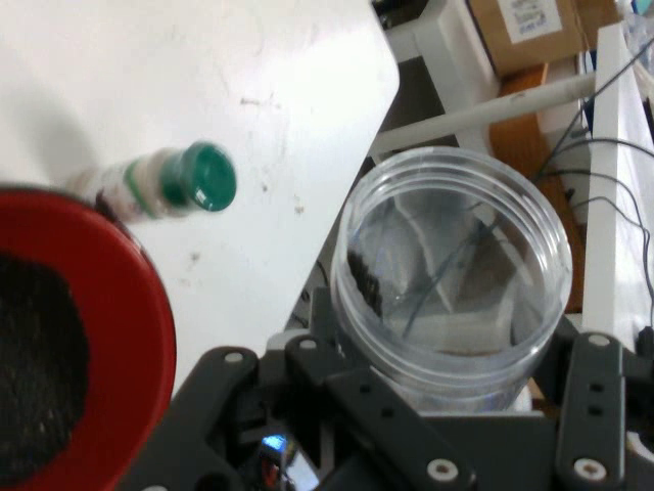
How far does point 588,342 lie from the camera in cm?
14.6

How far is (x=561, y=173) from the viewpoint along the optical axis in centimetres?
116.3

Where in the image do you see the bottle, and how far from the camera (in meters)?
(175, 183), 0.312 meters

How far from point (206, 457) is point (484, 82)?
1215 mm

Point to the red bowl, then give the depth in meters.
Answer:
(134, 308), 0.339 meters

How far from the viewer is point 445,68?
3.679 feet

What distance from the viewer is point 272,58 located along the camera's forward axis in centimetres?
53.6

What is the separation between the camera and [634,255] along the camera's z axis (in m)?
0.779

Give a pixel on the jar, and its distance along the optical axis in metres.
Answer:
(450, 277), 0.188 metres

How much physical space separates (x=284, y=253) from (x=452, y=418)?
0.406 m

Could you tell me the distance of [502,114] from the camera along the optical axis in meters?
1.068

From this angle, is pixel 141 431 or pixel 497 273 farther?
pixel 141 431

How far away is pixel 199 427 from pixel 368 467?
32mm

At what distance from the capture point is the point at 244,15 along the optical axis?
0.512 m

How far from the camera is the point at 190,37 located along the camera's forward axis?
1.504 feet

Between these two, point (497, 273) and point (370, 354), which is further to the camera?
point (497, 273)

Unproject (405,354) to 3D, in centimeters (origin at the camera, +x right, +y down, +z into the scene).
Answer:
(1.9, 2.7, 15.2)

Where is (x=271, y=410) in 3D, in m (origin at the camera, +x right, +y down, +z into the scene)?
(-0.013, 0.038, 0.142)

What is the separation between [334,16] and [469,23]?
652mm

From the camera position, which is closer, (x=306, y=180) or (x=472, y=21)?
(x=306, y=180)
